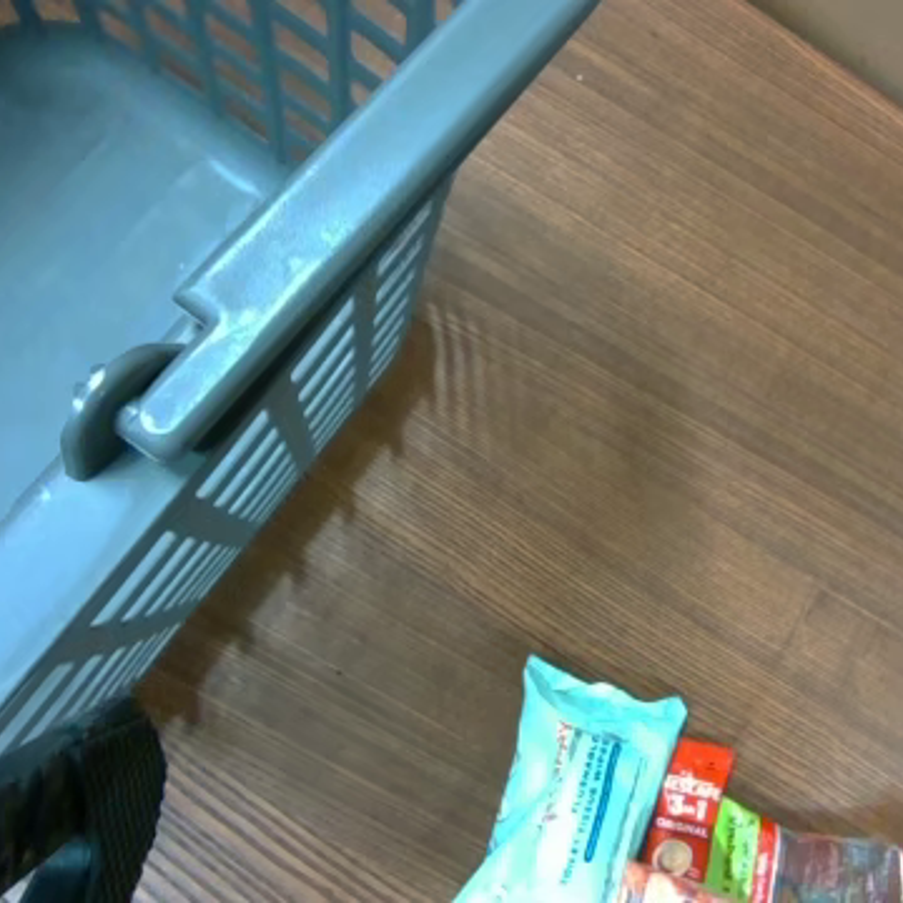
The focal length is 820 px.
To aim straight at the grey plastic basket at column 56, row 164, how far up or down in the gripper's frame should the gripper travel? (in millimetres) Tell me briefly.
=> Around 29 mm up, I think.
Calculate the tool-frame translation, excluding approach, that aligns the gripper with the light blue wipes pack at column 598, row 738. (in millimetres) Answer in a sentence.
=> The gripper should go 14 mm to the right and 207 mm down.
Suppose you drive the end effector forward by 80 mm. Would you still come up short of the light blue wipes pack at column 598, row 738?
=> Yes.
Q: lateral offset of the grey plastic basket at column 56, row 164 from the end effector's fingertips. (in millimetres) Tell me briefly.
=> Something like 234 mm to the left.
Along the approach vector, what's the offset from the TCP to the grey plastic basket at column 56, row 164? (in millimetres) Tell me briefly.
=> 318 mm ahead.
